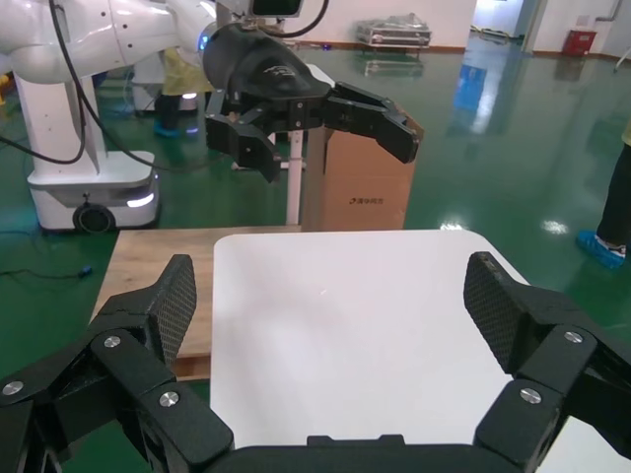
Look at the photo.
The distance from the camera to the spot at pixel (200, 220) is 2.49 meters.
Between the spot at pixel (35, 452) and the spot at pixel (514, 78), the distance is 6.53 meters.
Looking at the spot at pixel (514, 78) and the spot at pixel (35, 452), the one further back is the spot at pixel (514, 78).
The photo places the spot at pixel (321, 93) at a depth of 0.35 meters.
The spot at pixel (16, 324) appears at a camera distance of 1.65 meters.
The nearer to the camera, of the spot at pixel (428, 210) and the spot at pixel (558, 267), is the spot at pixel (558, 267).
